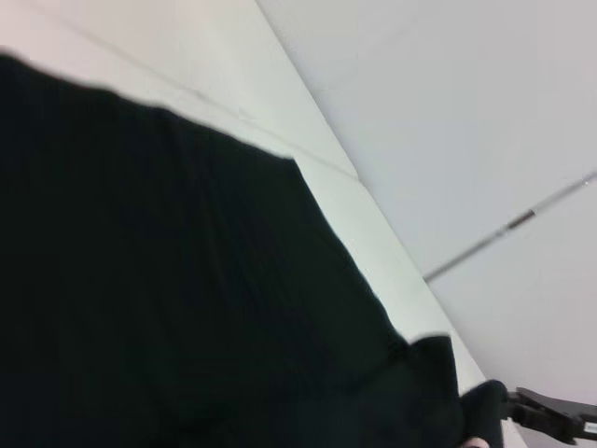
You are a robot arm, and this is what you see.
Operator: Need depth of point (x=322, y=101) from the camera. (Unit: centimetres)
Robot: approximately 102.6cm
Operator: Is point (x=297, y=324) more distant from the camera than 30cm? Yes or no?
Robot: yes
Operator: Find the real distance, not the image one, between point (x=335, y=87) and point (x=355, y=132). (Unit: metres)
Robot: approximately 0.093m
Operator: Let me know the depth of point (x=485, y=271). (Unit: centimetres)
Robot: approximately 89.4cm
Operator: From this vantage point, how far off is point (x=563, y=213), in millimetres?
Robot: approximately 850mm
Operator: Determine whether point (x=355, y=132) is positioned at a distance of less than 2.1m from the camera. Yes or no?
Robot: yes
